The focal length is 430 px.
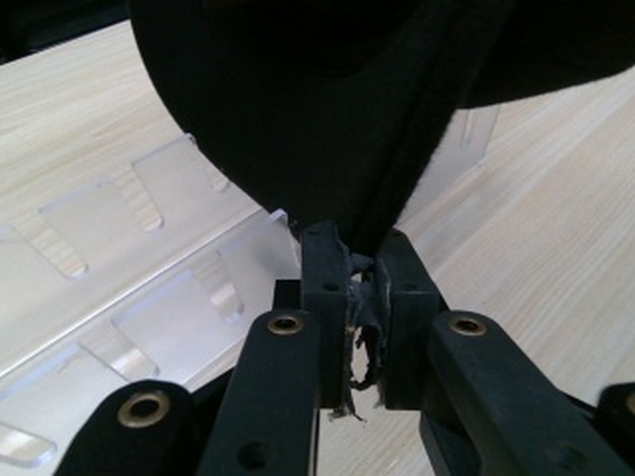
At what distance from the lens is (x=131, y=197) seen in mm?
185

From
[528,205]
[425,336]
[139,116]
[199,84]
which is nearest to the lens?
[425,336]

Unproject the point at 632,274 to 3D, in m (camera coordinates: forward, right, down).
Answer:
(0.215, 0.157, 0.018)

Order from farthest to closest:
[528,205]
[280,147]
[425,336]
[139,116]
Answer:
[139,116], [528,205], [280,147], [425,336]

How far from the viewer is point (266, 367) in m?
0.063

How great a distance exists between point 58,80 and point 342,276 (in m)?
0.388

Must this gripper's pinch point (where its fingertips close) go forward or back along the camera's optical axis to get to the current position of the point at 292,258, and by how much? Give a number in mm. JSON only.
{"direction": "forward", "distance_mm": 64}

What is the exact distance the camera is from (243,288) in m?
0.165

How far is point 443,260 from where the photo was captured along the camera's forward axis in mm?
226

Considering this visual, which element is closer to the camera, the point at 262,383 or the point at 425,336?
the point at 262,383

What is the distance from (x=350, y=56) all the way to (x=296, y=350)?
0.296ft

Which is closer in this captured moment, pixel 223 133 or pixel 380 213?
pixel 380 213

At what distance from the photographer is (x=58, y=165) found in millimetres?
291

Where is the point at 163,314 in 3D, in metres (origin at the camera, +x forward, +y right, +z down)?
(0.141, -0.051, 0.025)

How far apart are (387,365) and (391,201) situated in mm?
33

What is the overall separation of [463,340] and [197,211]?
0.558ft

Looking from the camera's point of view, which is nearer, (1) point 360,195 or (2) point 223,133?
(1) point 360,195

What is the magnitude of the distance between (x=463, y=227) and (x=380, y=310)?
0.552 feet

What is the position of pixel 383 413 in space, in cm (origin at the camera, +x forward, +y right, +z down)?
(17.8, 2.7, 7.3)

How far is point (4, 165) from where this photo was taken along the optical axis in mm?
294

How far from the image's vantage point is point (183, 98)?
0.565 ft

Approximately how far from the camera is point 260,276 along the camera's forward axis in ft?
0.552

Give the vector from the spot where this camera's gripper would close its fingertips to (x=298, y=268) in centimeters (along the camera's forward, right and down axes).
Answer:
(7.2, -1.7, 0.6)

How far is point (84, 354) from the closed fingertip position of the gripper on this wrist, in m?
0.083

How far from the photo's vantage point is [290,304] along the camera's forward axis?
91 mm

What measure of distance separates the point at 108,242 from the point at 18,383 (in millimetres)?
81

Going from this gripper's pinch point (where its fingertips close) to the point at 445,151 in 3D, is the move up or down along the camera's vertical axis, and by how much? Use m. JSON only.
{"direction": "up", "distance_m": 0.053}
